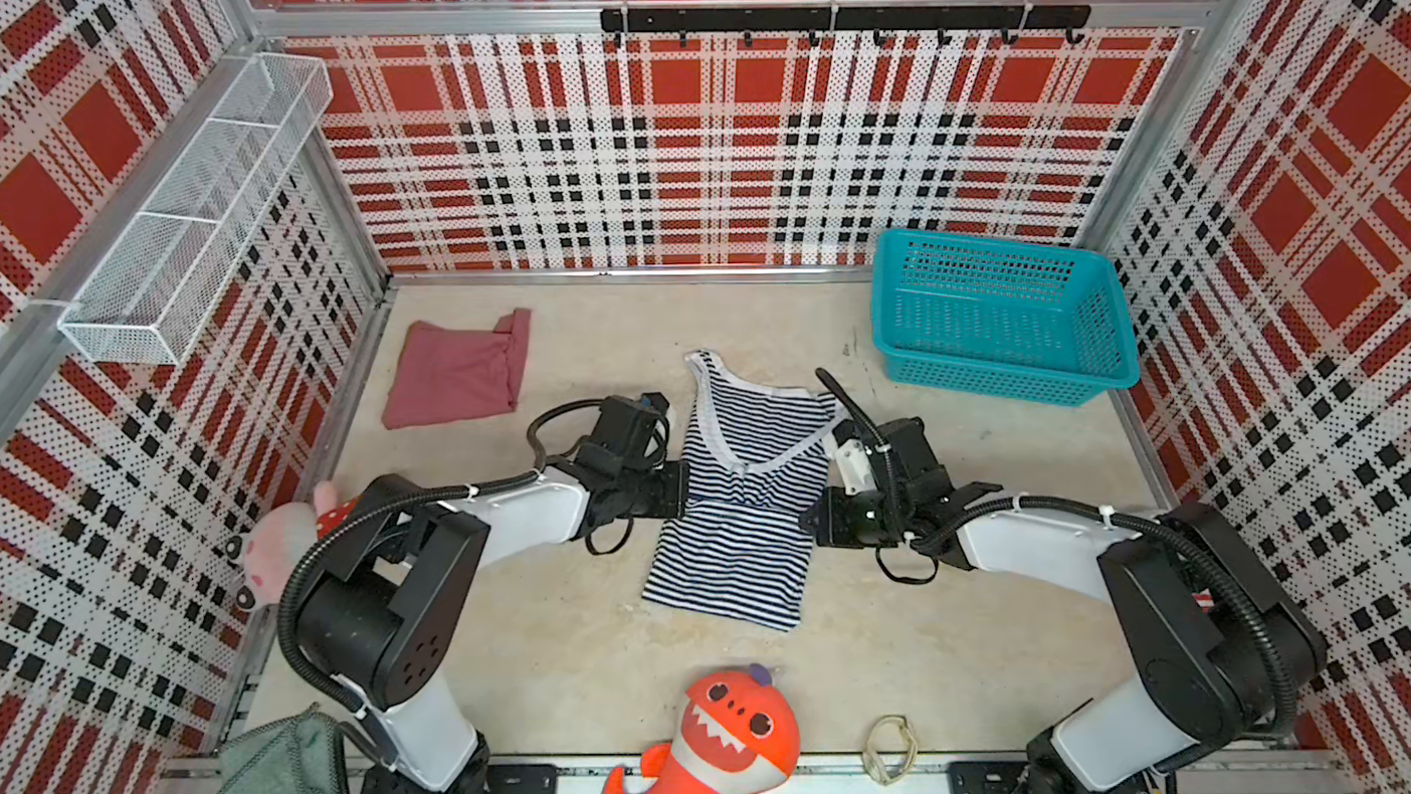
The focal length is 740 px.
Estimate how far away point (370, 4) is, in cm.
90.1
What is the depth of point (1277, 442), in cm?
84.9
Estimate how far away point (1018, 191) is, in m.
1.160
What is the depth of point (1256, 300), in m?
0.873
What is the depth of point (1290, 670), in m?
0.457
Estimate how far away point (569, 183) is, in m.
1.156
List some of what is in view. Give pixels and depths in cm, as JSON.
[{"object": "maroon tank top", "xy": [440, 373], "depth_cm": 109.0}, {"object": "white wire mesh shelf", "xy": [142, 304], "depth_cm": 69.3}, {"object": "red shark plush toy", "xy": [746, 716], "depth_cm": 72.2}]
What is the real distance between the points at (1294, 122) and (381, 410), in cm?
118.8
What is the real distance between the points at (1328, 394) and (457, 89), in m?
1.101
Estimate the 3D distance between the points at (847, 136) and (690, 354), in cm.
40.0
